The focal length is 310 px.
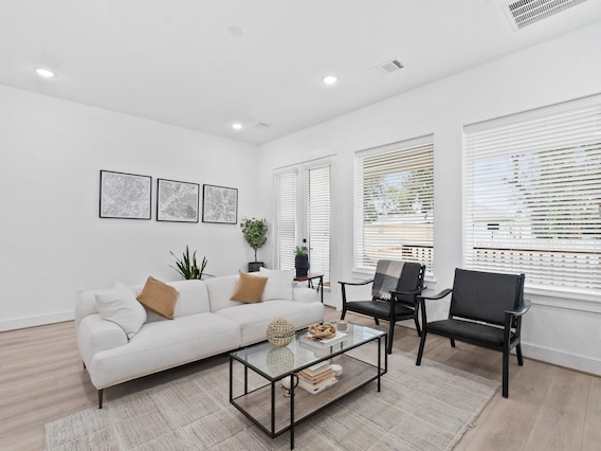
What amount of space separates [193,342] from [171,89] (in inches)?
121

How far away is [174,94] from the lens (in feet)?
13.3

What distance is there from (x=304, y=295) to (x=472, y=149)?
8.27 ft

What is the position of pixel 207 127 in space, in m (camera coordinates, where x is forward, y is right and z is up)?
(5.32, -1.57, 1.67)

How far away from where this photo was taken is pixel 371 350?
319 centimetres

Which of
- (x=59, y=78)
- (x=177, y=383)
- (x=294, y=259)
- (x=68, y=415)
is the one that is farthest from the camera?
(x=294, y=259)

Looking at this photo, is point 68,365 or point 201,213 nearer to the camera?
point 68,365

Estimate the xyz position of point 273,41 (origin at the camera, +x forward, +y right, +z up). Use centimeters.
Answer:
(293, -25, 172)

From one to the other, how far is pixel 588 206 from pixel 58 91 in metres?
5.94

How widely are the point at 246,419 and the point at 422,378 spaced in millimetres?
1473

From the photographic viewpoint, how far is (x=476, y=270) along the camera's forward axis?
10.9 feet

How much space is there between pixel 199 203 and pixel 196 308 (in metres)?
2.69

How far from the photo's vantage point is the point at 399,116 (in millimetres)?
4010

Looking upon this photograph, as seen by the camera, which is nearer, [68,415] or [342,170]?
[68,415]

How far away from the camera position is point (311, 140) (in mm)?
5244

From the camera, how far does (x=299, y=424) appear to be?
187cm

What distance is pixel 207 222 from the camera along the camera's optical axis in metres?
5.57

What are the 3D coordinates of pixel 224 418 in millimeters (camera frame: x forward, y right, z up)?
(2033, -491, -1255)

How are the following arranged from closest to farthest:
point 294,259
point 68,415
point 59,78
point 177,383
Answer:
1. point 68,415
2. point 177,383
3. point 59,78
4. point 294,259

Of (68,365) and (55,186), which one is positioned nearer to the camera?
(68,365)

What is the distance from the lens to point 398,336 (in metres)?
3.61

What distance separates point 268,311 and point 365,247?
192 cm

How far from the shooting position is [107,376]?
2.12 m
